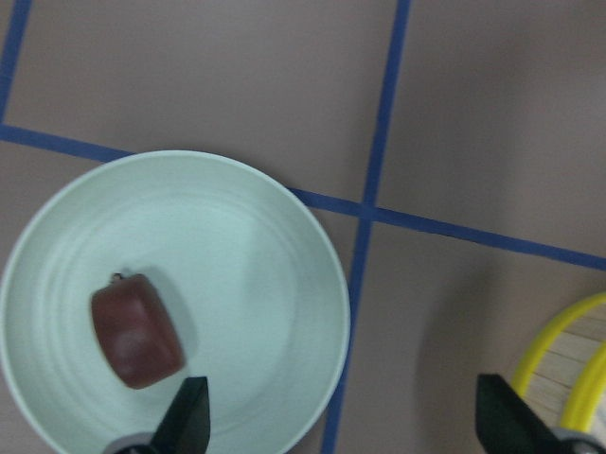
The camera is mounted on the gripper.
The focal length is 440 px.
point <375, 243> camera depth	304 mm.
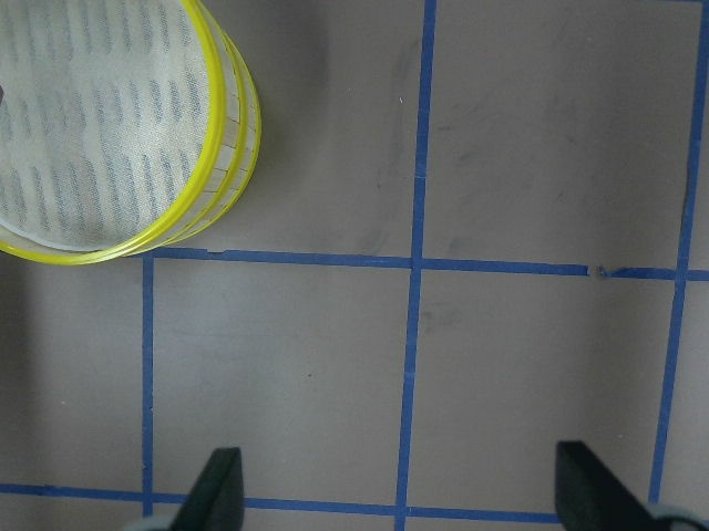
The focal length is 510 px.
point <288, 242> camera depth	462 mm.
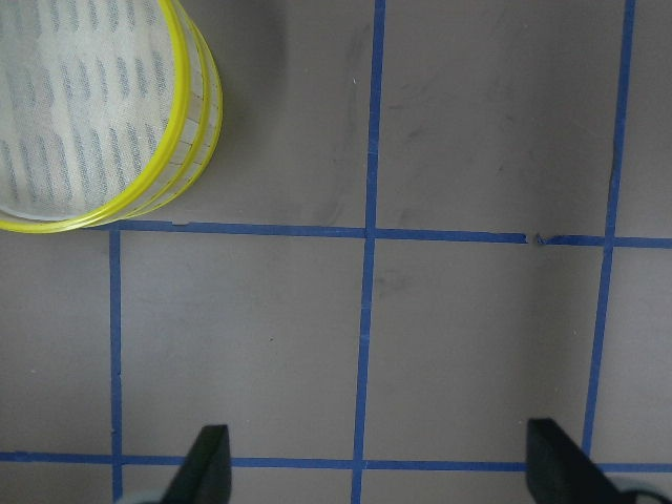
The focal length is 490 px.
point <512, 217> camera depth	473 mm.
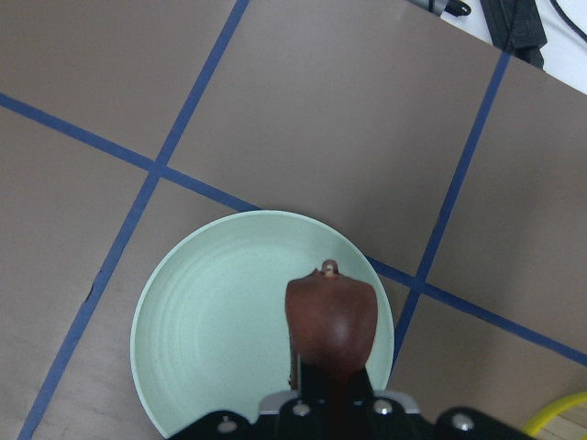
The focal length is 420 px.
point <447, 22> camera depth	402 mm.
